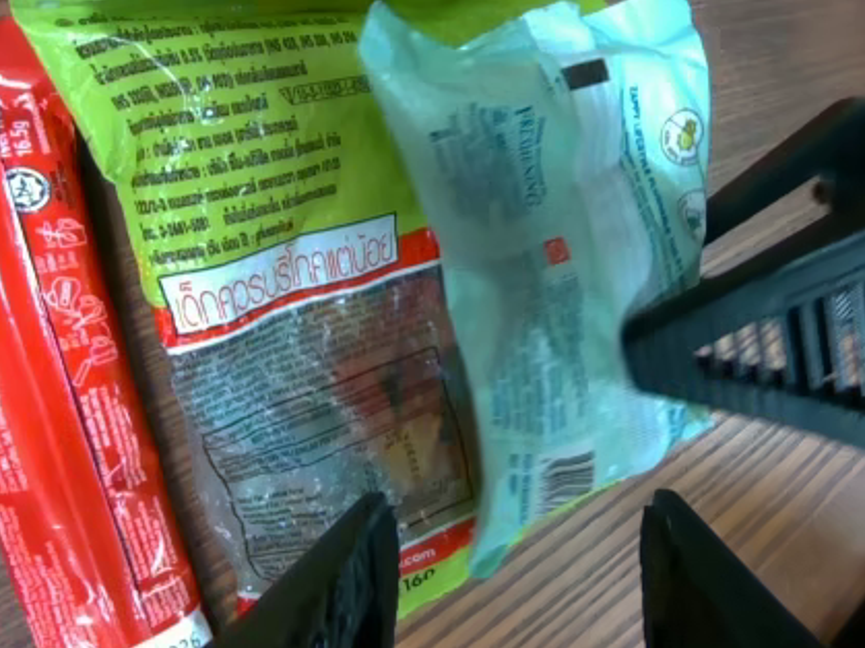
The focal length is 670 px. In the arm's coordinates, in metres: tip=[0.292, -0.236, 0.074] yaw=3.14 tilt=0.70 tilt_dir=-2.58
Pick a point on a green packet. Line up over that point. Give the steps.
Green packet: pixel (203, 62)
Going straight down, the gripper lands at: (338, 409)
Offset right in the image ≈ -0.028 m
Offset up in the image ≈ 0.072 m
Image right, in the arm's axes = (cos(yaw), sin(yaw)) = (cos(3.14), sin(3.14)) = (-1.000, 0.002)
Image up, in the arm's axes = (-sin(yaw), cos(yaw)) = (-0.002, -1.000)
Move = offset right × image right + offset up × image up = -0.028 × (-1.000, 0.002) + 0.072 × (-0.002, -1.000) = (0.028, -0.072) m
Target = tip + move = (0.292, -0.236) + (0.028, -0.072) = (0.320, -0.308) m
Distance to move = √(0.028² + (-0.072)²) = 0.077 m
Lined up before the move (within 0.02 m)? 0.077 ≥ 0.02, so no
